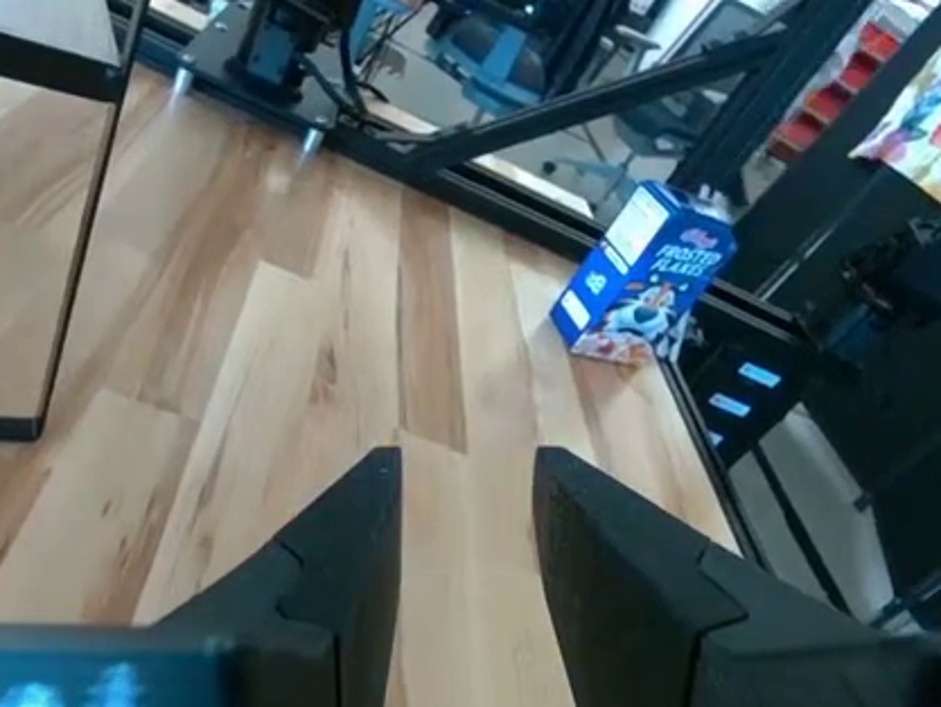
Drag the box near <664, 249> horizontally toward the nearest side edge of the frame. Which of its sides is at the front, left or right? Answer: right
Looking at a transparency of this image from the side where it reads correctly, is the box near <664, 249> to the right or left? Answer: right
